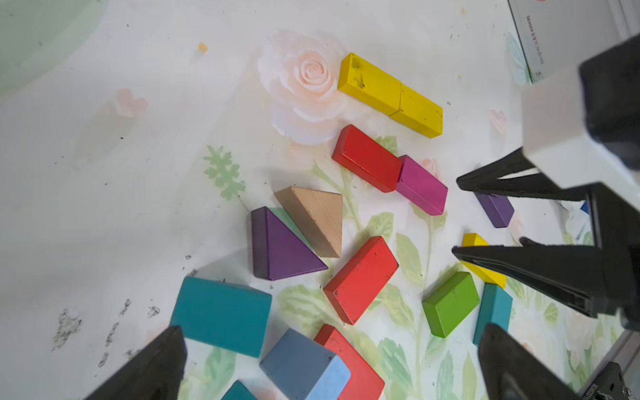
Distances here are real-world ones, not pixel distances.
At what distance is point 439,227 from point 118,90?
11.13 inches

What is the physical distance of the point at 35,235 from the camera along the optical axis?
6.21 inches

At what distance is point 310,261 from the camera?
0.195m

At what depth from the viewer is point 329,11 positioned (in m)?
0.266

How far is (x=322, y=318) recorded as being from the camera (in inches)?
8.95

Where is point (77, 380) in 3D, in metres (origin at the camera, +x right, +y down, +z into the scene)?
(-0.117, 0.082, 0.160)

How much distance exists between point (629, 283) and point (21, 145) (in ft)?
0.950

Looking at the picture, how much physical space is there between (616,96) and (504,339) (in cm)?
7.2

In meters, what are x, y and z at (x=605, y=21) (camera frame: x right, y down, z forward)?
(0.380, -0.222, 0.360)

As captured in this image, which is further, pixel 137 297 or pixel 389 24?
pixel 389 24

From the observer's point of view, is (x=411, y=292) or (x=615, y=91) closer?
(x=615, y=91)

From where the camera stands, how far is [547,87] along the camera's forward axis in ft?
0.321

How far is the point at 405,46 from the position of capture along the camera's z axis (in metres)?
0.312

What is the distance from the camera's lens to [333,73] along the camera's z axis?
260mm

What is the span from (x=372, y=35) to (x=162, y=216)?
0.244m

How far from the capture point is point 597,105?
8.2 centimetres

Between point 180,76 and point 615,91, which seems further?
point 180,76

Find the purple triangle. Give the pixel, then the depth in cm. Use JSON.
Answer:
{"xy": [276, 251], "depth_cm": 18.5}
